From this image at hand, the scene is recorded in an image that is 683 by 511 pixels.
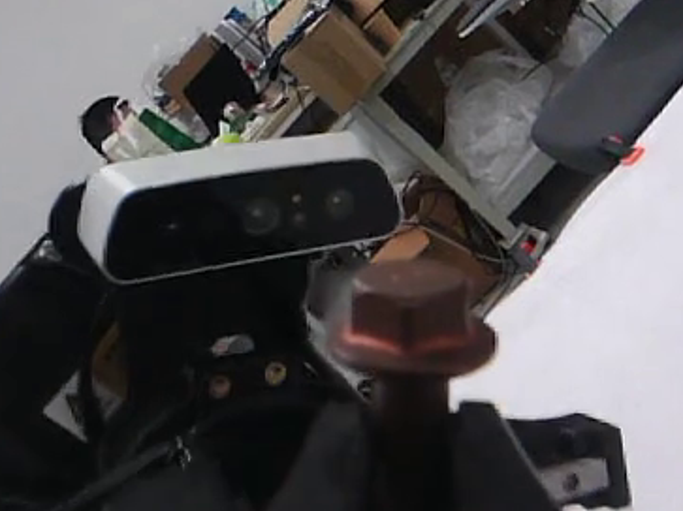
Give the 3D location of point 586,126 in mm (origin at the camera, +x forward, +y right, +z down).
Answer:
(1551, 418, -220)

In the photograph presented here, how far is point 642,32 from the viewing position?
162.8cm

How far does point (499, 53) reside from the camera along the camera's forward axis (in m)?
2.519

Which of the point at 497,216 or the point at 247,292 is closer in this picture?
the point at 247,292

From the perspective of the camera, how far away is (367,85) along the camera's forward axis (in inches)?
83.41

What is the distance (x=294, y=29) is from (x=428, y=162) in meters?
0.462

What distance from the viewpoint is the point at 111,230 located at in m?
0.196

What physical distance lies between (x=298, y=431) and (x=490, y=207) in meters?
2.210

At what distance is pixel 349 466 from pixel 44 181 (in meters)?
3.693

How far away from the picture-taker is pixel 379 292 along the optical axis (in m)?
0.103

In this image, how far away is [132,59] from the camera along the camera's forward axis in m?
3.523

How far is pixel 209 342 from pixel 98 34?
3.503 m

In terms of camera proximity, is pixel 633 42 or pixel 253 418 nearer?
pixel 253 418

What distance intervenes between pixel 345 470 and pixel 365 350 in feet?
0.043

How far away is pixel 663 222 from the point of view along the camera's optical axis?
0.619 meters

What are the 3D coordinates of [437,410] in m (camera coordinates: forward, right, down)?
(0.104, 0.011, 0.017)

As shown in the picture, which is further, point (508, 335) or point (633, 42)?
point (633, 42)

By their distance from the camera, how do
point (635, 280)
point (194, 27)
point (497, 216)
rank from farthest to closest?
point (194, 27) → point (497, 216) → point (635, 280)

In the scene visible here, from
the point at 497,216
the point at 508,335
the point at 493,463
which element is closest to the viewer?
the point at 493,463

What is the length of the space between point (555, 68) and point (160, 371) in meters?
2.324

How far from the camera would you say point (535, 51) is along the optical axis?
2503 mm

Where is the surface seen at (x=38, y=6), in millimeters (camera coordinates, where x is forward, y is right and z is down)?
(3482, -1119, -926)

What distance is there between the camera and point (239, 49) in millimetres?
3029
